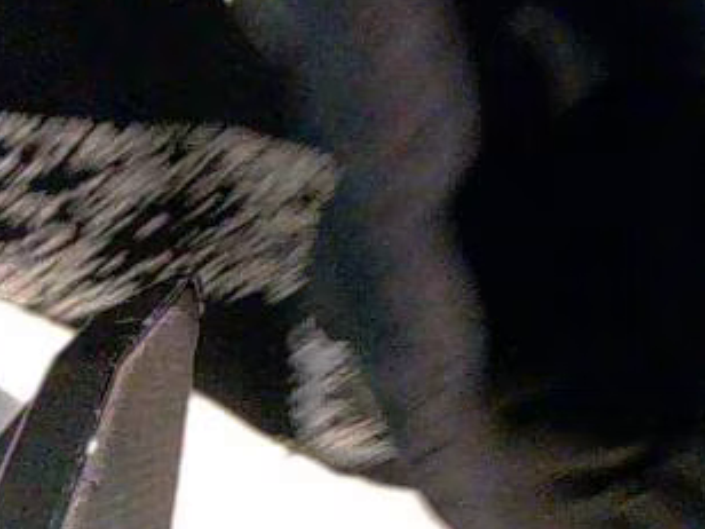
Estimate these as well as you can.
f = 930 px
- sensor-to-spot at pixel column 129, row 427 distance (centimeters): 9
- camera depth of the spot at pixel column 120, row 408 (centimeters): 9
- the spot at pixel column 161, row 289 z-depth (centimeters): 10
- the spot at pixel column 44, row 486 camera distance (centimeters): 8
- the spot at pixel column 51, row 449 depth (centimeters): 8
